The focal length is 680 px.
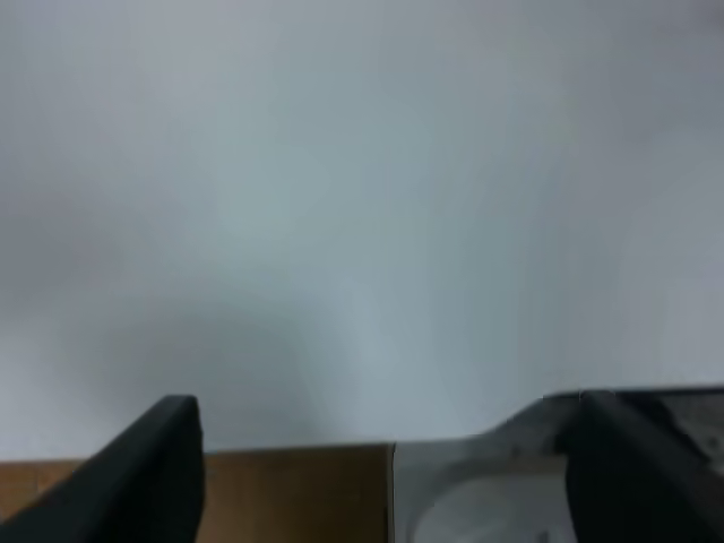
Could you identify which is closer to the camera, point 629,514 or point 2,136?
point 629,514

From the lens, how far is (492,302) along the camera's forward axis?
1.184 feet

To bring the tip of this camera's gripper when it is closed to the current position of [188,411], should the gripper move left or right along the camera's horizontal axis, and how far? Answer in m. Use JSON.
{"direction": "left", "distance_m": 0.033}

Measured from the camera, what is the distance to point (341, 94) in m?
0.341

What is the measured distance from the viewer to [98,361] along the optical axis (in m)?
0.364

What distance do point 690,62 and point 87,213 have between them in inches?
12.19

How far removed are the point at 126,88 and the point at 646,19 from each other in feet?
0.841

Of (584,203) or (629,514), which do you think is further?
(584,203)

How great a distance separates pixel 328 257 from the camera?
1.167 feet

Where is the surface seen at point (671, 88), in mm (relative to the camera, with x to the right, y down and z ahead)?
(150, -93, 343)

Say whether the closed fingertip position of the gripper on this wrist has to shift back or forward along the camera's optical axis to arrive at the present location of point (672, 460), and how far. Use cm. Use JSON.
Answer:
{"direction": "back", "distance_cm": 2.9}

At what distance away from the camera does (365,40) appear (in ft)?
1.106

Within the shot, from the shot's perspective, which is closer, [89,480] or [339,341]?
[89,480]

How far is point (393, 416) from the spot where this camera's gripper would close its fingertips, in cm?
25.3

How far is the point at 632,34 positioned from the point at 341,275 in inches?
7.34

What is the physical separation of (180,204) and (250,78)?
7.2cm

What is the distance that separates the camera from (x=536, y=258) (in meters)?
0.357

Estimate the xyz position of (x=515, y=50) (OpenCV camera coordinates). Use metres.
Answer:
(0.072, -0.111, 0.339)

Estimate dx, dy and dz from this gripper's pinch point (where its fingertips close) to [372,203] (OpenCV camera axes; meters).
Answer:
(-0.001, -0.067, 0.227)

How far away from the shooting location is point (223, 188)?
1.144ft

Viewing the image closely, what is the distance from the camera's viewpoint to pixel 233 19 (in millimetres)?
335

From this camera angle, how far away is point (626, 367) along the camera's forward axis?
14.52 inches

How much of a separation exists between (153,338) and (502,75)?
224mm

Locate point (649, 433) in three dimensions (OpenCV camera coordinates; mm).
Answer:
(42, 24, 104)

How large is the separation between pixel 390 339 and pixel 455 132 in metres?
0.112
